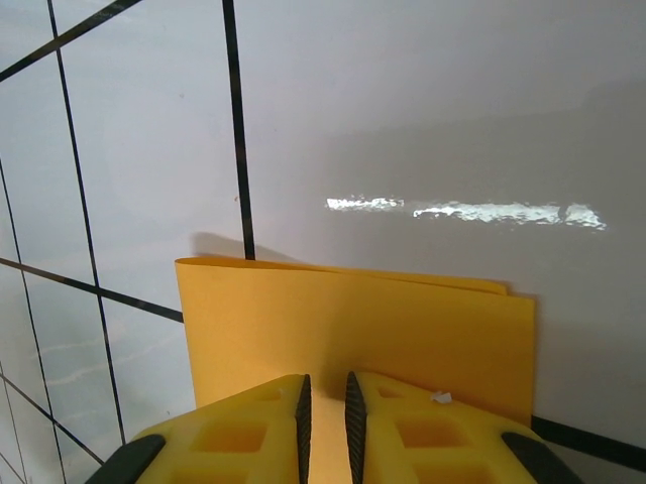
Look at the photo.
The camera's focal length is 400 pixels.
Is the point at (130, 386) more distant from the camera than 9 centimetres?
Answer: yes
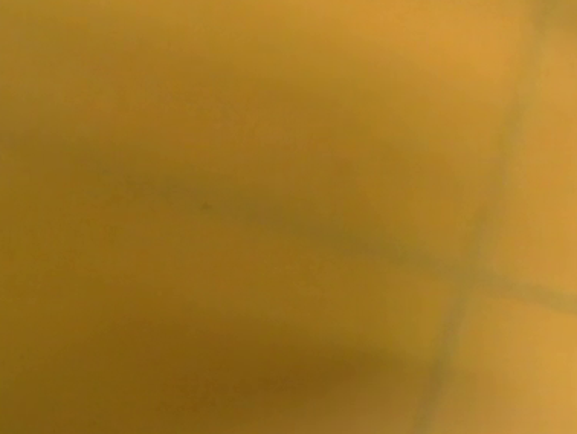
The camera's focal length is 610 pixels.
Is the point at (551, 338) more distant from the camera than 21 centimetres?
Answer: no
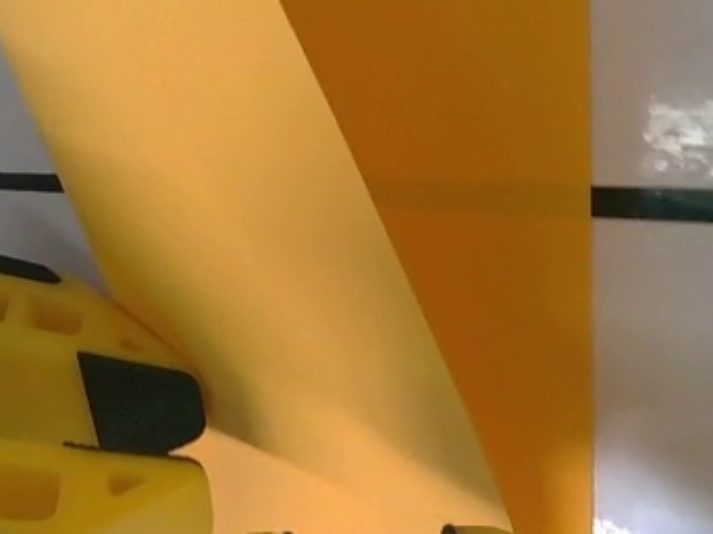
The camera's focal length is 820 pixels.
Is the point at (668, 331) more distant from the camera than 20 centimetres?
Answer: no
